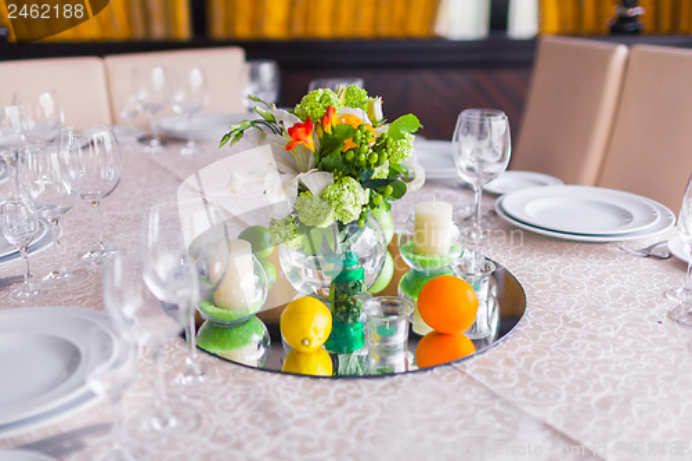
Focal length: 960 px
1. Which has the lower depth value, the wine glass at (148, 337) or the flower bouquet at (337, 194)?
The wine glass.
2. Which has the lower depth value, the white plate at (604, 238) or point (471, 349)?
Point (471, 349).
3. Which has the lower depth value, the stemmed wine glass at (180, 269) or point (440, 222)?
The stemmed wine glass at (180, 269).
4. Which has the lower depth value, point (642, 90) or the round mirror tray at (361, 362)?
The round mirror tray at (361, 362).
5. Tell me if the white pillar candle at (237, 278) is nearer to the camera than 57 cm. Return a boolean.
False
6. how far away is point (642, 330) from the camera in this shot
110.8 cm.
